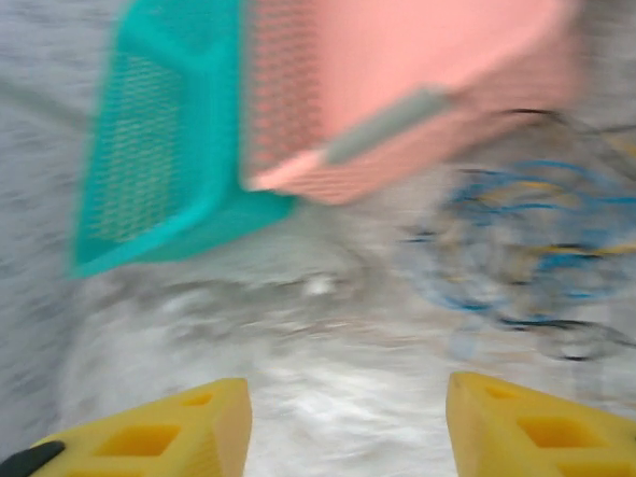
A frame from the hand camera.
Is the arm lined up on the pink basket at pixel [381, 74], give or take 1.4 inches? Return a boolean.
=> False
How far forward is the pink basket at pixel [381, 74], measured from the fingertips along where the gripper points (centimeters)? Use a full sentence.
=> To be level with the pink basket at pixel [381, 74], the gripper must still advance 30.1 centimeters.
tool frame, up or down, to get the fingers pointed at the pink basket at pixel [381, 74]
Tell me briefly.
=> It's up.
